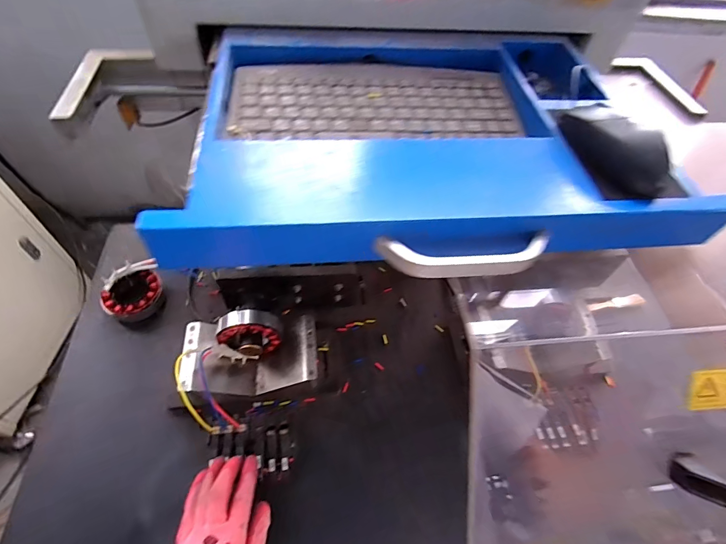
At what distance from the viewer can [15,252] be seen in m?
1.110

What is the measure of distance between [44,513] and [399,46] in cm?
68.4

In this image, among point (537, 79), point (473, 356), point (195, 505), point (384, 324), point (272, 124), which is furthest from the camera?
point (384, 324)

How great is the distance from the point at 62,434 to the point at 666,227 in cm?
70.4

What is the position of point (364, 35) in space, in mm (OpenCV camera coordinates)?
(2, -274, 450)

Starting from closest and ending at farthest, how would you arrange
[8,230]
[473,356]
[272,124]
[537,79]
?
1. [473,356]
2. [272,124]
3. [537,79]
4. [8,230]

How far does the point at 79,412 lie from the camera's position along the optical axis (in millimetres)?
508

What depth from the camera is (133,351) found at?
580 mm

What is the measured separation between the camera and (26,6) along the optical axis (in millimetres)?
1165

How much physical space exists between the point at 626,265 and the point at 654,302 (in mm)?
82

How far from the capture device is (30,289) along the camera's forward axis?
1.163 meters

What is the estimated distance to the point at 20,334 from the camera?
1.147 meters

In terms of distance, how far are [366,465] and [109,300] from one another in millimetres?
461

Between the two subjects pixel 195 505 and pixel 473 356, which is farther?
pixel 195 505

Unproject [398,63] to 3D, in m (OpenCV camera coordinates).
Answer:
(0.040, -0.239, 0.445)

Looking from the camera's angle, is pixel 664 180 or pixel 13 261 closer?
pixel 664 180

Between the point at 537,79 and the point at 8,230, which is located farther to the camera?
the point at 8,230

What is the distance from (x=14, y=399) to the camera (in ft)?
3.721

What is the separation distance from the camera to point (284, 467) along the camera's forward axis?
0.498 m

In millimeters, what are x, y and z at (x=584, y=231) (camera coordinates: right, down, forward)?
(185, -34, 323)

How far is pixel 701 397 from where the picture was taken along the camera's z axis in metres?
0.326

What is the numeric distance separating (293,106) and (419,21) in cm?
19.9

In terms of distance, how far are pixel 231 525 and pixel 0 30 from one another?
160.8 cm
